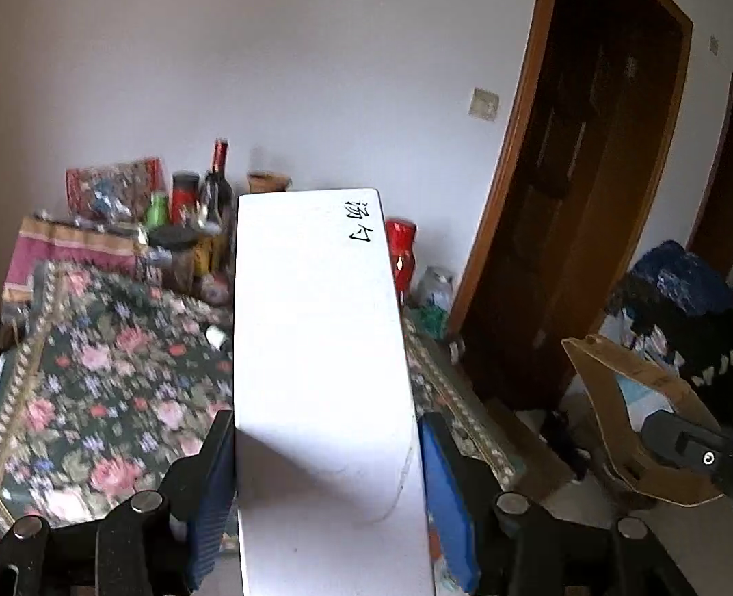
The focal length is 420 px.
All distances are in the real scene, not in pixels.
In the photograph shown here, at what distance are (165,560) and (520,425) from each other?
1155 millimetres

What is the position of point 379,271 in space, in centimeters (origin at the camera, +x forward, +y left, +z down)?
(13.0, -0.4, -0.8)

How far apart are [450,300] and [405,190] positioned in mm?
356

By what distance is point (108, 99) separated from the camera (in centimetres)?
76.2

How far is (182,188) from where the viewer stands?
2.635 feet

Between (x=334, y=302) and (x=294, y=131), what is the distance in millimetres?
947

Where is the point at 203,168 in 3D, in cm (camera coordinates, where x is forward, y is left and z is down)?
(93.1, 38.9, -31.8)

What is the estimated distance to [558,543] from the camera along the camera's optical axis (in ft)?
0.20

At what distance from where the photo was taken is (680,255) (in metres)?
1.54

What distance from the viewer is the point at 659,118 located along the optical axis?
132.0 cm

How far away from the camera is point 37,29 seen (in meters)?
0.60

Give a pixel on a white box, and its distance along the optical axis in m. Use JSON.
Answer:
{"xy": [324, 423], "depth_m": 0.107}

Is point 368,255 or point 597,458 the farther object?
point 597,458

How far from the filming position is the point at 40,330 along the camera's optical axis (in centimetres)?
50.8

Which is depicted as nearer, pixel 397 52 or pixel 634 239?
pixel 397 52

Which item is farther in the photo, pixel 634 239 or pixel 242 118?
pixel 634 239

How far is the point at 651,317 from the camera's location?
141.9cm
